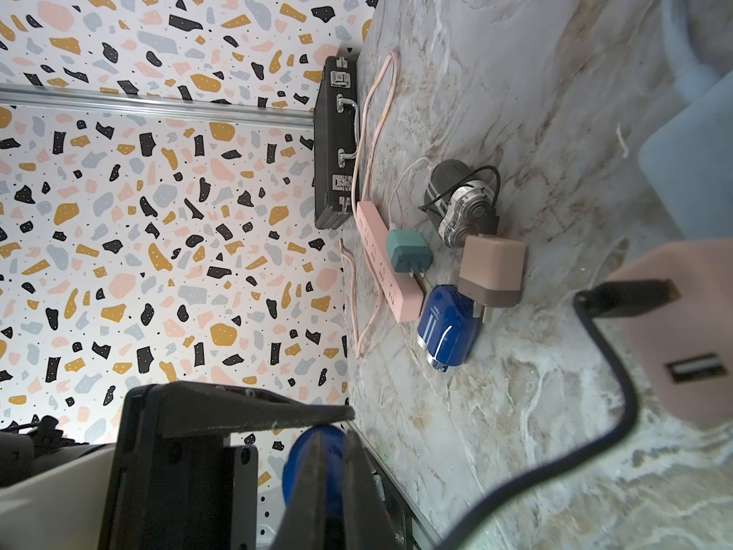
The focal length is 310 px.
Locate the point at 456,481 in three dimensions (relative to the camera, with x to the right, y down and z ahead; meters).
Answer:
(0.086, 0.190, 0.317)

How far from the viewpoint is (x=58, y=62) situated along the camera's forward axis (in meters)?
0.588

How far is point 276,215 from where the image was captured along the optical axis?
810 millimetres

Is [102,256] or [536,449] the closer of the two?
[536,449]

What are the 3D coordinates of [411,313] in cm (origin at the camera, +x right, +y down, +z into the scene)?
(5.0, 4.2, 37.2)

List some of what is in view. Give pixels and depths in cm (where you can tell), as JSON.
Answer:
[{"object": "black cable", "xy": [630, 401]}, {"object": "green adapter", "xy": [407, 251], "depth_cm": 34.1}, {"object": "grey shaver", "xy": [459, 205], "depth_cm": 25.1}, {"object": "pink-brown adapter", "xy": [492, 271], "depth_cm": 22.5}]

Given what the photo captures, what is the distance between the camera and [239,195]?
2.581 feet

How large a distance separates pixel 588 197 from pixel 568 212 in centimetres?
1.3

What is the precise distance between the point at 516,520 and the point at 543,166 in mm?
238

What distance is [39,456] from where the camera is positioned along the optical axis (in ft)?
0.503

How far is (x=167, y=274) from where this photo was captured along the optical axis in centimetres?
72.2

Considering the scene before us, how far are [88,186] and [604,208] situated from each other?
966 millimetres

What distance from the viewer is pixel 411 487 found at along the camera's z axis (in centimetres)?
41.3

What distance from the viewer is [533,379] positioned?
22.6 centimetres

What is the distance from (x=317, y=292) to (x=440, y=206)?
59.2cm

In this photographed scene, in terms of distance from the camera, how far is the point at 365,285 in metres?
0.590

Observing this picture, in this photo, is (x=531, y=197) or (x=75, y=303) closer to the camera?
(x=531, y=197)

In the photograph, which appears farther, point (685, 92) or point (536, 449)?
point (536, 449)
